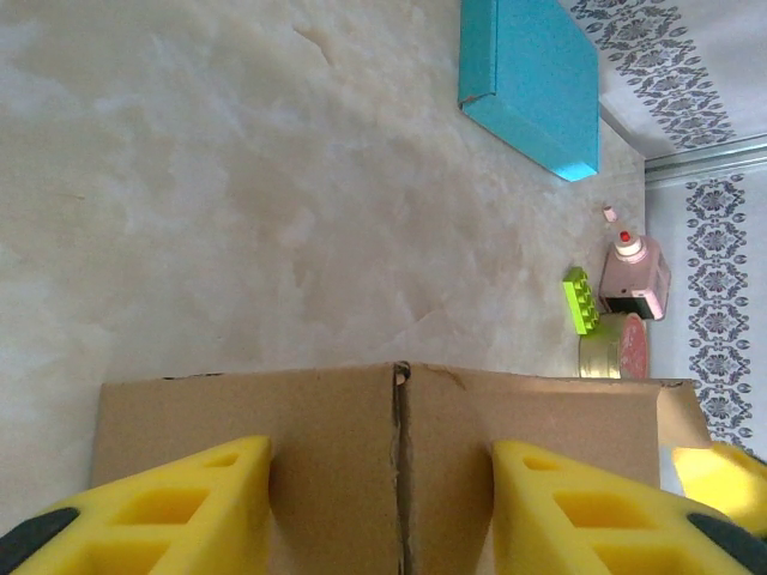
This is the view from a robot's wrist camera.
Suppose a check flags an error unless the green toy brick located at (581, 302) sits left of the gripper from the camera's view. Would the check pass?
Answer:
no
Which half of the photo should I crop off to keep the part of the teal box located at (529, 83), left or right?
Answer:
left
